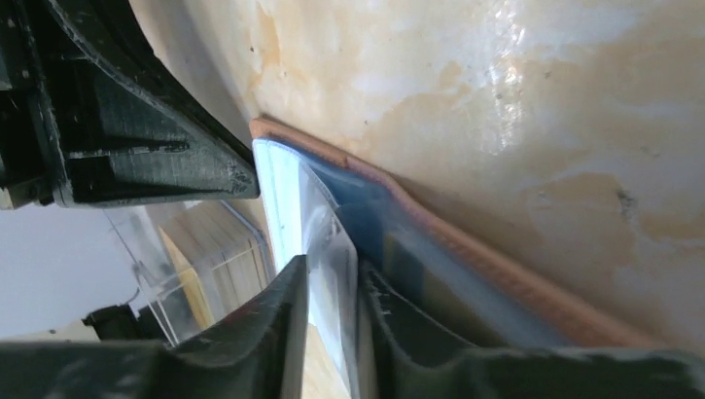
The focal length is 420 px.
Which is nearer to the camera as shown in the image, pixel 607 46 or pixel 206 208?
pixel 607 46

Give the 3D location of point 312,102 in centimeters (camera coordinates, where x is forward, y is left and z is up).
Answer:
(14.0, 1.3, 3.2)

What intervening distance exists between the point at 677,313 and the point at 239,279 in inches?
7.88

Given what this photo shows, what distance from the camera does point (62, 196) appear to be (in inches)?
6.91

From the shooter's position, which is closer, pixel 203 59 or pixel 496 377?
pixel 496 377

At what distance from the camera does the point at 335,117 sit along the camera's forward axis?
5.22 inches

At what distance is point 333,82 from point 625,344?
98 millimetres

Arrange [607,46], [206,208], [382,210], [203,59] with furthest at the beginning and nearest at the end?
[206,208], [203,59], [382,210], [607,46]

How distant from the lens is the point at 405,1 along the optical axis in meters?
0.094

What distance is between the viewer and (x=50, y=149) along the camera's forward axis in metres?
0.169

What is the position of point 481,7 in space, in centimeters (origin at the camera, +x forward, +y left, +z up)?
(8.1, -2.5, 3.7)

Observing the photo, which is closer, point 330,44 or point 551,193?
point 551,193

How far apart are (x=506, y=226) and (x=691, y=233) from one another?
3.5 centimetres

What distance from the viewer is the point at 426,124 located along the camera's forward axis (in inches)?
4.11

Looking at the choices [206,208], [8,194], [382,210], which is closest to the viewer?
[382,210]

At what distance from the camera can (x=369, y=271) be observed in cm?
12.4

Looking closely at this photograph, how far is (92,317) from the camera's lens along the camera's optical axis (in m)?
0.523

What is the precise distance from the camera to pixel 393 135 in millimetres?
116

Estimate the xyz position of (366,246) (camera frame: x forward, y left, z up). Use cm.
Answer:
(12.9, -0.4, -1.4)

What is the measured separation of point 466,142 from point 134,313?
62.9cm

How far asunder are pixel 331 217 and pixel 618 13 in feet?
0.305

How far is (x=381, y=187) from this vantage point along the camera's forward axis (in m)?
0.124

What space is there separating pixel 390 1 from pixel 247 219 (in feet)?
0.561
